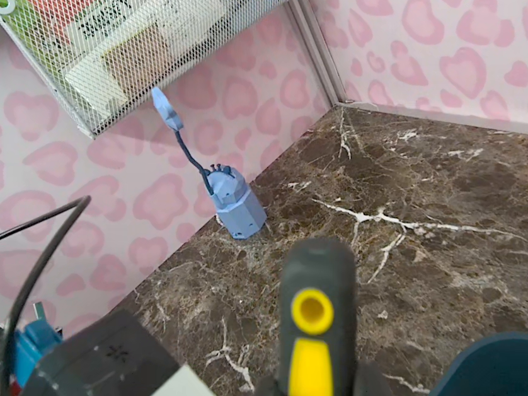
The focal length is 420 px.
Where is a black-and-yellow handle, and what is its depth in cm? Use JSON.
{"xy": [319, 265], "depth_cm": 8.6}
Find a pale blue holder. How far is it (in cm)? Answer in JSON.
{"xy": [239, 208], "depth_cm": 59.8}
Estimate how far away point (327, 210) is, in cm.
59.0
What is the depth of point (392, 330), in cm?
40.8
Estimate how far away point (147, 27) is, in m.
0.54
